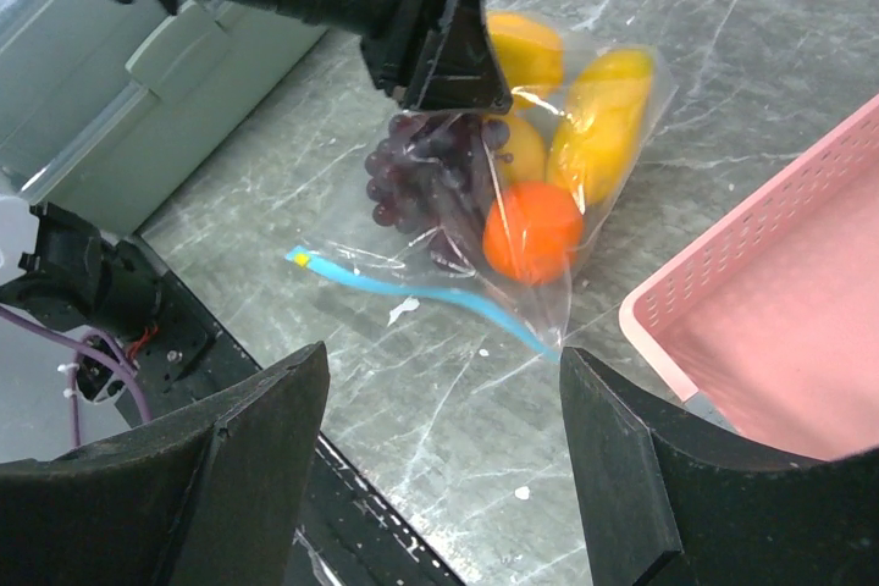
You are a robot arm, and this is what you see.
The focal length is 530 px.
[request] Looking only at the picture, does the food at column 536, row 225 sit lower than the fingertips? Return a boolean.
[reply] False
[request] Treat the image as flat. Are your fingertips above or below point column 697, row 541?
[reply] Above
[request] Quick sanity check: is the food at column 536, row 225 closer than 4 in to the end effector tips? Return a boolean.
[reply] False
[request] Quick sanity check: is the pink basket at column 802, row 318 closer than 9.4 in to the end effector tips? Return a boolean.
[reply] False
